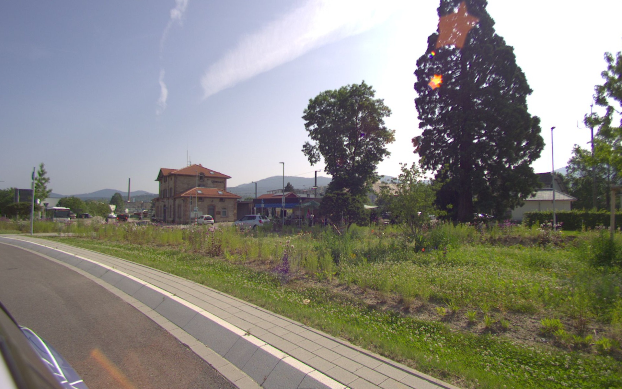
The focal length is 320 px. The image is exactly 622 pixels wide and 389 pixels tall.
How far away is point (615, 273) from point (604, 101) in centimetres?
460

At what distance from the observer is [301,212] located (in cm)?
4246

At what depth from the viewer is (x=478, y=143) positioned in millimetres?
33403

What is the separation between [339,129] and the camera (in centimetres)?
3581

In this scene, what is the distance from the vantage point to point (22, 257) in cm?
990

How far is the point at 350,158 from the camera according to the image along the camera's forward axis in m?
37.6

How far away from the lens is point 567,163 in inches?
2844

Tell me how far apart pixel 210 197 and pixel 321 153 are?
2351 centimetres

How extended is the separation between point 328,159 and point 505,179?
18830 millimetres

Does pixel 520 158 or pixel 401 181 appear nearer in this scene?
pixel 401 181

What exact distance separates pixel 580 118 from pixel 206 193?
53.0 m

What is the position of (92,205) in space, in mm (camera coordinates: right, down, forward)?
(-21353, 1125, 32325)

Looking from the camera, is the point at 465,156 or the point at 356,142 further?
the point at 356,142

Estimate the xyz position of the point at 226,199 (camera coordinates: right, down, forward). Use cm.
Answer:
(-1370, 99, 5589)

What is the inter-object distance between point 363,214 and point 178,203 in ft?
156

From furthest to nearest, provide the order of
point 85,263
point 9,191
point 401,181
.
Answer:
point 9,191
point 401,181
point 85,263

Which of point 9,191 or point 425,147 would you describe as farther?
point 9,191

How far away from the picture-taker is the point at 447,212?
30.9ft

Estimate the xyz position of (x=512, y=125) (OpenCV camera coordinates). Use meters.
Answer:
(19.50, -6.19, 30.59)

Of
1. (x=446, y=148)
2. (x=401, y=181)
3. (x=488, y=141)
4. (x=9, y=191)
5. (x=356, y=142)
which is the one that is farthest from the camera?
(x=9, y=191)

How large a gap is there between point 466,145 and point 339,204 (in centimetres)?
2775

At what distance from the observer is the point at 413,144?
39.9 m

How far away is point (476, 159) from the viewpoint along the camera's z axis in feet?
110
